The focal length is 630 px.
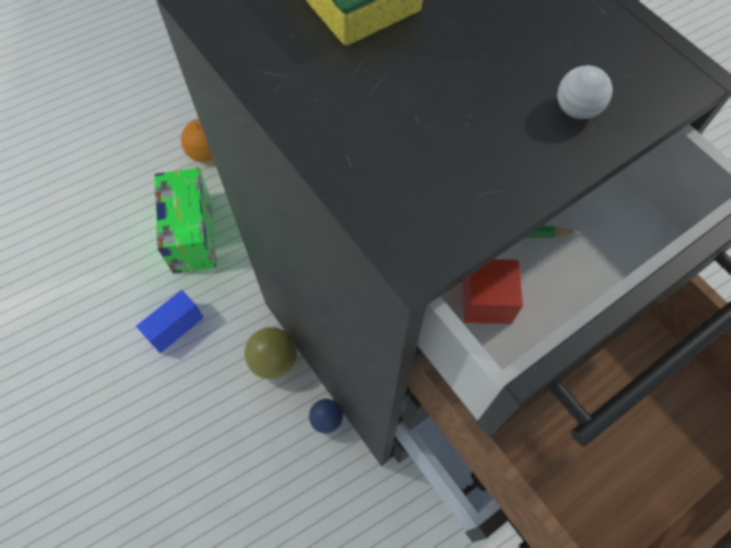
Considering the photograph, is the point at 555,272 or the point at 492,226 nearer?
the point at 492,226

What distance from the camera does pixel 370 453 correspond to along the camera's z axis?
0.784 m

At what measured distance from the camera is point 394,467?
77.7 cm

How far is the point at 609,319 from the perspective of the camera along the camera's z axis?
1.068 feet

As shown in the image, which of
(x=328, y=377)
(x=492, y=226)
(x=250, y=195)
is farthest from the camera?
(x=328, y=377)

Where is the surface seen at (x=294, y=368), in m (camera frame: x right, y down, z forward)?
(-0.094, 0.124, 0.831)

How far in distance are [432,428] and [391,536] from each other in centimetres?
16.0

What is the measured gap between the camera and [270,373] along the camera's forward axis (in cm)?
78.0

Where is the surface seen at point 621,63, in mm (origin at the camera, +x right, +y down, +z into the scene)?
(155, -127, 381)

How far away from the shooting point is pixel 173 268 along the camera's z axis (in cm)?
87.4

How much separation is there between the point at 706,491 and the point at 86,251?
807 mm

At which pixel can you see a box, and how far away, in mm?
(184, 220), 836 mm

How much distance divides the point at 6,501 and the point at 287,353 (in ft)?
1.242

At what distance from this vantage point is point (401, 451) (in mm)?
695

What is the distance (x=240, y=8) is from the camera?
0.399 m

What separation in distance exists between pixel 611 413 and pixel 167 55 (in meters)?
0.965

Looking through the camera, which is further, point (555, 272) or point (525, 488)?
point (555, 272)

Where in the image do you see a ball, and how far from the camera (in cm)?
(585, 91), 34.0 cm

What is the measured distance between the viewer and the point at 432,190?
342 millimetres
